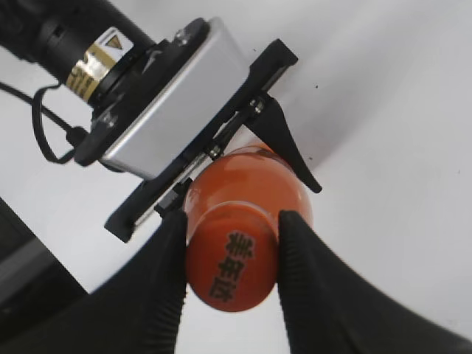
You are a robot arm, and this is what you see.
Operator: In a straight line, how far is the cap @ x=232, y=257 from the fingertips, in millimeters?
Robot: 19
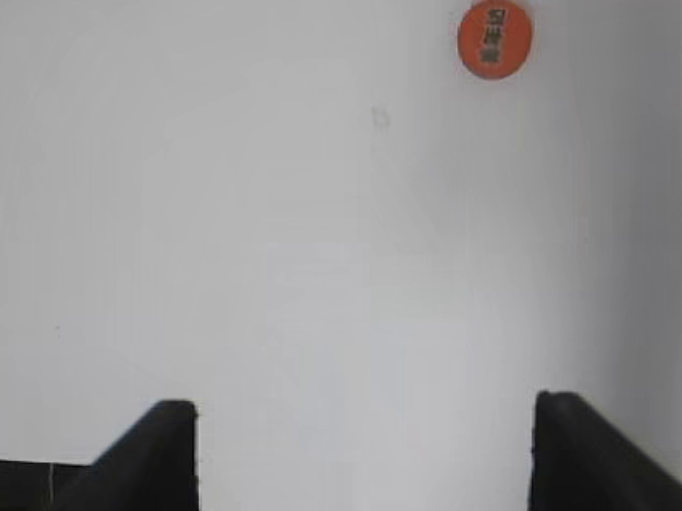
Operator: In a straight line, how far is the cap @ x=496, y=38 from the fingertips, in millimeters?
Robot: 235
